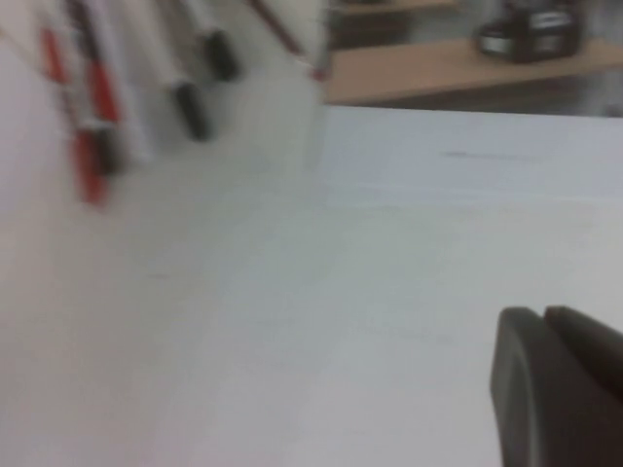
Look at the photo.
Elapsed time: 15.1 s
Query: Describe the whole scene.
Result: A blurry, pale surface fills most of the view, with several long, thin red, black and white objects at the upper left. At the upper right there is a brown, wood-like surface with a dark object on it. A dark gripper shows at the lower right edge.
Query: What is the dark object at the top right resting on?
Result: It appears to be resting on a brown, wood-like surface.
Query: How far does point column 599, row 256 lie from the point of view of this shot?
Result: It's 34.3 centimeters away.
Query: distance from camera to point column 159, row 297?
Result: Roughly 38.8 centimeters from the viewpoint.
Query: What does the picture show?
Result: It shows a blurry close view of a pale surface with some long, thin objects at the upper left and a dark gripper at the lower right.
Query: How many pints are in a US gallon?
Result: There are 8 pints in a US gallon.
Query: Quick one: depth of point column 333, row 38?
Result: Estimated at 37.7 centimeters.
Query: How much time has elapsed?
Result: 15.1 seconds
